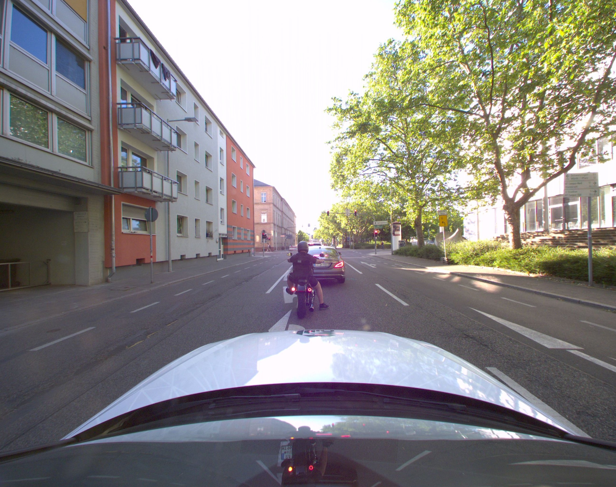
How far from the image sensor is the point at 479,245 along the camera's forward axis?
43.5 ft

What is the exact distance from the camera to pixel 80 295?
7.32 meters

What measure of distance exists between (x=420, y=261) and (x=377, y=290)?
1176cm

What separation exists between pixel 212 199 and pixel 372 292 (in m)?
16.5

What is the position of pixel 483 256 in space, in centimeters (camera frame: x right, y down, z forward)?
(903, 74, 1215)

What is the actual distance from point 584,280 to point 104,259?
17590mm

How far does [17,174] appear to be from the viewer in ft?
21.3

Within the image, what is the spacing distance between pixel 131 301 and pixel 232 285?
3.13 m

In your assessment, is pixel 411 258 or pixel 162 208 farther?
pixel 411 258

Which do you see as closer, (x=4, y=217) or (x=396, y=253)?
(x=4, y=217)

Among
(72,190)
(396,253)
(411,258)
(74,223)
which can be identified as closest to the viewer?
(72,190)

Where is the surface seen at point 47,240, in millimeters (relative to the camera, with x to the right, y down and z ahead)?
(-10379, -67, 9047)

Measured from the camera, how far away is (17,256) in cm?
911

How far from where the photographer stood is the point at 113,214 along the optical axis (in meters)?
9.56

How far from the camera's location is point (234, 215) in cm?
2413

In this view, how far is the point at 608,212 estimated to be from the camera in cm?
1789

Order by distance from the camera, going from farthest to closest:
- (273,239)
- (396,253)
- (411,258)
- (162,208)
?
(273,239), (396,253), (411,258), (162,208)

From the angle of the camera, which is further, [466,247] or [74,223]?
[466,247]

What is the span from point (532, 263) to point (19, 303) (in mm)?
17373

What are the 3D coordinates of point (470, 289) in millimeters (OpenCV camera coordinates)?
(5130, 1526, 7494)

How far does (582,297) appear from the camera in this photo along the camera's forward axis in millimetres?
6048

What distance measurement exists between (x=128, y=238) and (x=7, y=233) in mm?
3948

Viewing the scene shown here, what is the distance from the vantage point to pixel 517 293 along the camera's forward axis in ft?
23.1
